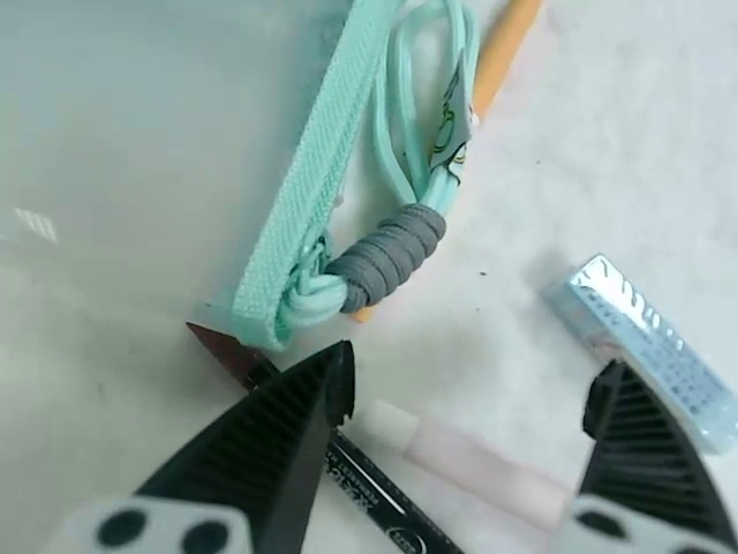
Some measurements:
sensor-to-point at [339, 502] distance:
14.4 cm
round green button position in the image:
no round green button in view
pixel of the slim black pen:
[369, 491]
